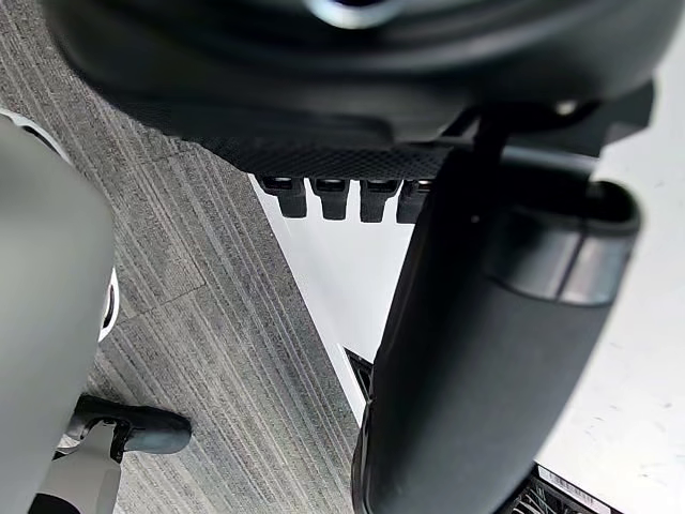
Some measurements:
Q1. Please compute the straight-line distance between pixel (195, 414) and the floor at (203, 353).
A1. ~11 cm

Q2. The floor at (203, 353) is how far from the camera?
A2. ~57 cm

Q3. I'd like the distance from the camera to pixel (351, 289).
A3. ~44 cm

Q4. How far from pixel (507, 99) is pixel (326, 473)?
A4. ~85 cm

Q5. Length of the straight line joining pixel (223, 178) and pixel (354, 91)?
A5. ~58 cm

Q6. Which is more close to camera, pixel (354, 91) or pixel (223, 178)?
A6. pixel (354, 91)

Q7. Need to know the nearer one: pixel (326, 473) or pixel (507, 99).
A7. pixel (507, 99)

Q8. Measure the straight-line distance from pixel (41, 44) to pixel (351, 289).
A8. ~54 cm

